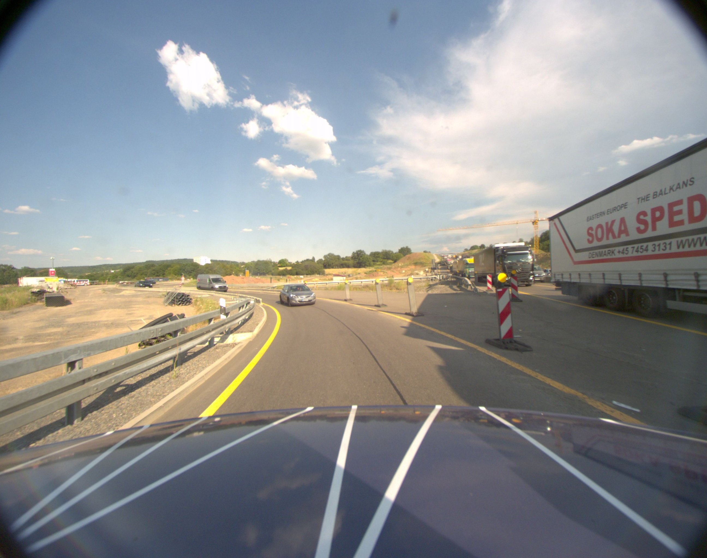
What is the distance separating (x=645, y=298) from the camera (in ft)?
22.4

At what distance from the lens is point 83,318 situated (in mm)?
18359

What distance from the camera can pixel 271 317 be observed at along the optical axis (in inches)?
501

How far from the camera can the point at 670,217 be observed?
19.2 feet

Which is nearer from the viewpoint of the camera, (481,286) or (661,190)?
(661,190)

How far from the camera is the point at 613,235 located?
25.5 ft

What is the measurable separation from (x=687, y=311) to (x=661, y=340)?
211 cm

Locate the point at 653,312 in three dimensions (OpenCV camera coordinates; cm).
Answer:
(784, 81, 653)

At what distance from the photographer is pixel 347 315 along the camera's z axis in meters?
11.6

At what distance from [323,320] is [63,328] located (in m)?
17.2

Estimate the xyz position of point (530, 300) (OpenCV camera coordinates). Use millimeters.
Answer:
(9399, 972, 13260)

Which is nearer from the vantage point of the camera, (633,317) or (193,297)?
(633,317)

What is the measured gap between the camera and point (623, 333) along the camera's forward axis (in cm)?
609

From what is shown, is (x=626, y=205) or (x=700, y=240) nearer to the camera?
(x=700, y=240)

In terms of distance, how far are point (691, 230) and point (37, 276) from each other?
11448cm

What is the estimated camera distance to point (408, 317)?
10235 millimetres

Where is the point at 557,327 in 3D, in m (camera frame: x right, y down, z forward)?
(5.72, 1.29, 7.02)

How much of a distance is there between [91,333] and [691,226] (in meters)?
24.1

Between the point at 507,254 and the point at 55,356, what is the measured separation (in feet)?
93.0

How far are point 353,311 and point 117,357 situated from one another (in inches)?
405

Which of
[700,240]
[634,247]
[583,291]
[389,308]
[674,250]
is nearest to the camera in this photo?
[700,240]

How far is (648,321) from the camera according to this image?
6.84 metres

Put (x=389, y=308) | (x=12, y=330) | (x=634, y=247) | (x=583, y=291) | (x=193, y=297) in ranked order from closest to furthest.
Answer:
(x=634, y=247) < (x=583, y=291) < (x=389, y=308) < (x=12, y=330) < (x=193, y=297)
